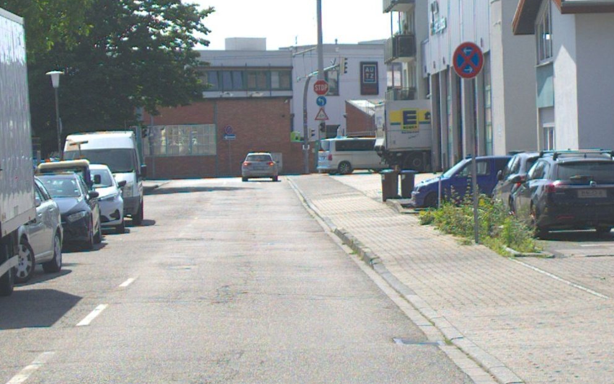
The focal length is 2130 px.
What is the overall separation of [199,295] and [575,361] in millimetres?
8822

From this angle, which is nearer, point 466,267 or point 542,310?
point 542,310

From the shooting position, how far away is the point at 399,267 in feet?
99.6

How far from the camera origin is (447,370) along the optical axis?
54.1ft

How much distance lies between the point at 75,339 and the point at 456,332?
3.53 meters

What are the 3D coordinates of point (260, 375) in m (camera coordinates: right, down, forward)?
(-0.35, 1.38, 16.09)

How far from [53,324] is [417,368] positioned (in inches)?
238

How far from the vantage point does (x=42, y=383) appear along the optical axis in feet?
51.2

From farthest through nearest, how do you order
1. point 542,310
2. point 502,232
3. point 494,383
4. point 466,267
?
point 502,232 > point 466,267 > point 542,310 > point 494,383

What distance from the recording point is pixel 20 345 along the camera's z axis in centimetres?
1904

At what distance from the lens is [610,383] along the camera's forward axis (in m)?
15.1

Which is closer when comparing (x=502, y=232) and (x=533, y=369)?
(x=533, y=369)

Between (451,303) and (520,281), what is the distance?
2.96m

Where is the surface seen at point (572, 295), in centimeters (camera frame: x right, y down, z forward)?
(290, 113, 2327)

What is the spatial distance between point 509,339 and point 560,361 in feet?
6.73

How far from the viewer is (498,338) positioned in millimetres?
18865

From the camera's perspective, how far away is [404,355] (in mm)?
17673

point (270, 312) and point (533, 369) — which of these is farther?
point (270, 312)

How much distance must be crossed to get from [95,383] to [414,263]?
15.3 metres

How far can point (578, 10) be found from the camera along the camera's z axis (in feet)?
196

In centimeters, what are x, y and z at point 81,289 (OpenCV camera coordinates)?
(-286, 123, 2692)

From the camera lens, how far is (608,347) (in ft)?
58.4

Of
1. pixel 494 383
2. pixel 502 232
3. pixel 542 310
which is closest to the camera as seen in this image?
pixel 494 383
